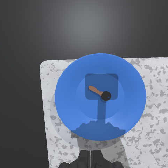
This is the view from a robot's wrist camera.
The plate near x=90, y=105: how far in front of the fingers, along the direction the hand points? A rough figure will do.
15 centimeters
